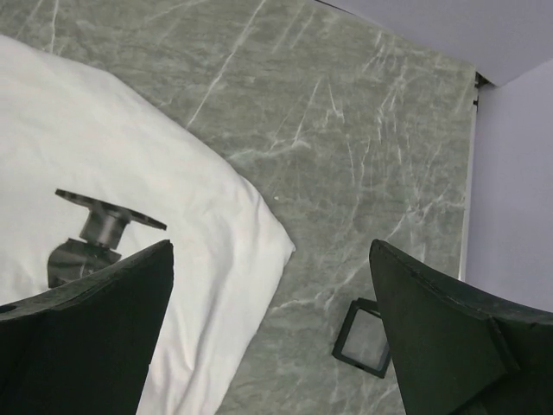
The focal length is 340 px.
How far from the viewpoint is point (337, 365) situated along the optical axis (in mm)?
395

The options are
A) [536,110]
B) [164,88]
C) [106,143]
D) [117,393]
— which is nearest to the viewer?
[117,393]

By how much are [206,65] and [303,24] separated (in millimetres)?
145

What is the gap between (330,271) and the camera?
1.343 feet

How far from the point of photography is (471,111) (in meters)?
0.501

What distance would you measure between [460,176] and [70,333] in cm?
50.6

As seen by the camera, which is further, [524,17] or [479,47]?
[479,47]

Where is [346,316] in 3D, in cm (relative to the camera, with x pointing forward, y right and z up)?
(40.6, 7.5, -13.2)

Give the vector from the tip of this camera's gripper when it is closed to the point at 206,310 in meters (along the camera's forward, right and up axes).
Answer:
(0.213, -0.077, -0.094)

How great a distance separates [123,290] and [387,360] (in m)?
0.380

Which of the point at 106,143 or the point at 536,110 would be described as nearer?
the point at 106,143

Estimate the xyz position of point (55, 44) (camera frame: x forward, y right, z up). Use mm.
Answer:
(365, -247, 175)

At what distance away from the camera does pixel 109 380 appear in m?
0.094

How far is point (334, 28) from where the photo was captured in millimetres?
459

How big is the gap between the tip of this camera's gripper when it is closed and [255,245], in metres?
0.241

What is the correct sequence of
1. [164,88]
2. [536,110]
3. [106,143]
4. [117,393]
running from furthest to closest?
[536,110], [164,88], [106,143], [117,393]

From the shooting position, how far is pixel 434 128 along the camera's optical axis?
0.479 metres

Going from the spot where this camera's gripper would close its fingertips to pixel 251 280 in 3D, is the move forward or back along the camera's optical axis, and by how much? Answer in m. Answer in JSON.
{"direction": "forward", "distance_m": 0.231}

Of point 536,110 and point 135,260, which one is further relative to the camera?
point 536,110

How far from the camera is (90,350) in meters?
0.085

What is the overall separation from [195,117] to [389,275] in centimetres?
33.1

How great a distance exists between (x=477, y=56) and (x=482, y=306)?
53.0cm

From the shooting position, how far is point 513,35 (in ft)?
1.424

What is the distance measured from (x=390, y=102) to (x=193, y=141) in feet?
0.887

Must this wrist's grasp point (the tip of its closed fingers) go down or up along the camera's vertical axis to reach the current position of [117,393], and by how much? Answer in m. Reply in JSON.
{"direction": "down", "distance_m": 0.036}

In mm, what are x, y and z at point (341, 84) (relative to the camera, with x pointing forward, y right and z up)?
(450, 77, 161)

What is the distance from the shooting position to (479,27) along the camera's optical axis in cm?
43.3
